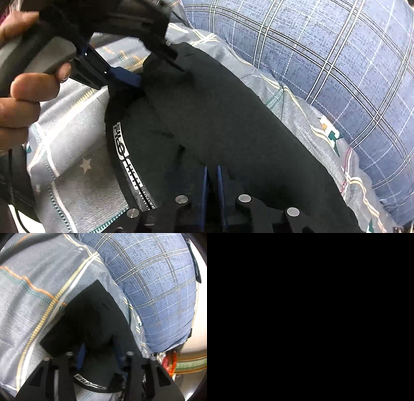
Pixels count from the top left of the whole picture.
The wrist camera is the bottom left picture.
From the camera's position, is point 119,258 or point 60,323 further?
point 119,258

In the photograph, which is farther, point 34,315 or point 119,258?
point 119,258

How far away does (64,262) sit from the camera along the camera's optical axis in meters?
0.126

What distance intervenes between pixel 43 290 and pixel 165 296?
1.344 feet

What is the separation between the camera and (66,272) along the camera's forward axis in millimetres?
131

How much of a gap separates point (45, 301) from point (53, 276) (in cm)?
4.9

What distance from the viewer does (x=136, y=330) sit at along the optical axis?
321mm

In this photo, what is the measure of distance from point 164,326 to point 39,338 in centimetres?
54.3

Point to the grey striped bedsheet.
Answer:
(32, 284)

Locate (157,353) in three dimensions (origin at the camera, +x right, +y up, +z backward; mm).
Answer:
(583, -369, -591)

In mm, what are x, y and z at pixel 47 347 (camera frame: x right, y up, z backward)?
(-78, -44, -93)

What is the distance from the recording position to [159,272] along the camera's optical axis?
0.194m

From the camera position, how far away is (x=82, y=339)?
0.363 feet

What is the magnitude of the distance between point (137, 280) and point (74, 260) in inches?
8.78

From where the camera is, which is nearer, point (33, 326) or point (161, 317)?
point (33, 326)

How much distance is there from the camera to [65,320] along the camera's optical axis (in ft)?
0.391

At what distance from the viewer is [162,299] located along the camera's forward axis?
0.863 feet

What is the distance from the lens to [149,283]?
240 mm
